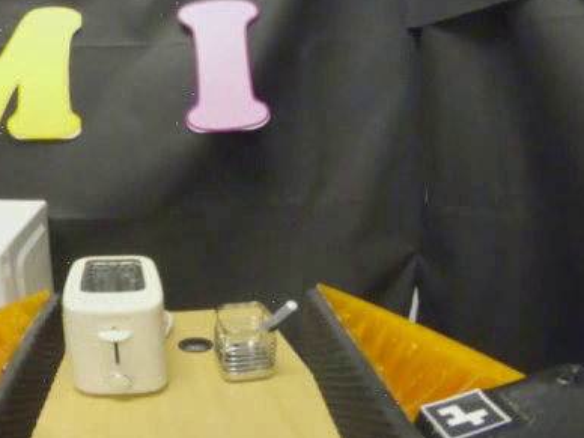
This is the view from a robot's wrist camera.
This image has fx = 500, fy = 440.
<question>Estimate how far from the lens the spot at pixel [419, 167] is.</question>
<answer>42.1 inches</answer>
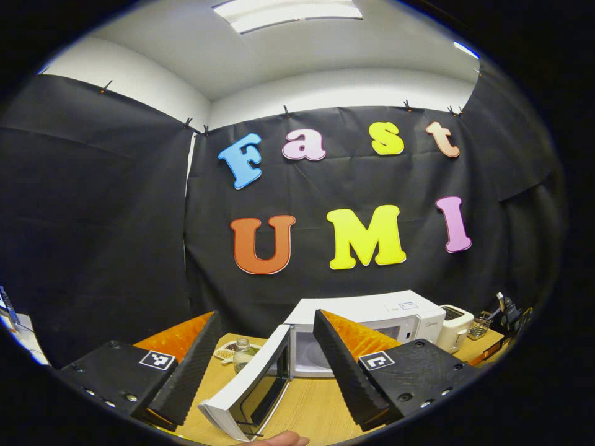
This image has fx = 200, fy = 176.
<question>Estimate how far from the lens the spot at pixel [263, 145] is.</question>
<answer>39.1 inches</answer>
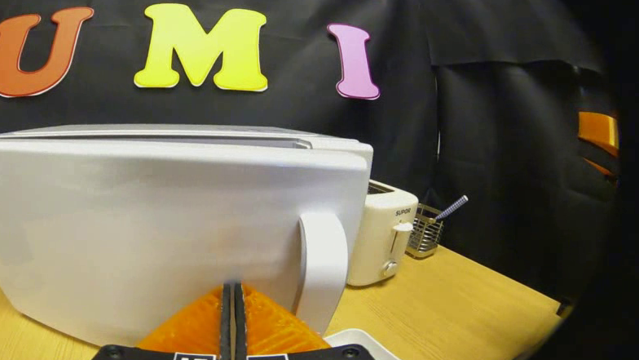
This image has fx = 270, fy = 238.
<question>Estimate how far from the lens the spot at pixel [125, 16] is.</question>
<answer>15.2 inches</answer>
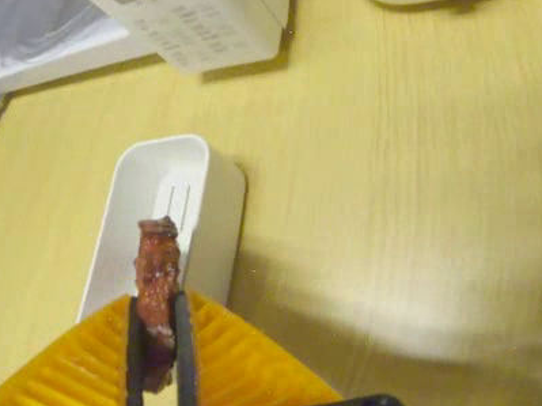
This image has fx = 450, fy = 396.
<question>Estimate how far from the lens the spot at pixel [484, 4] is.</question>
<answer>9.1 inches</answer>
